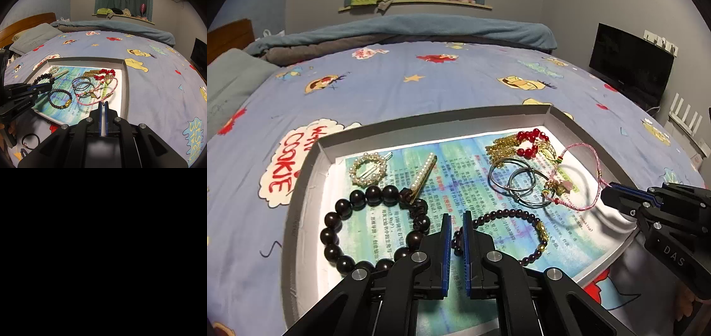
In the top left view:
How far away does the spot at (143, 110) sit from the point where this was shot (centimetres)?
13.8 cm.
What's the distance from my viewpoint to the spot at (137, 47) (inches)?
16.2 in.
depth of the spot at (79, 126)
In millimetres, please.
69 mm.
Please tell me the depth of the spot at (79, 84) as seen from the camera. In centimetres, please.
19.2 cm.
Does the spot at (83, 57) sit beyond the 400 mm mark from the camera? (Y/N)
N.
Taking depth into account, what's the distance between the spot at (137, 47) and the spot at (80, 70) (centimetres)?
37.5 cm.
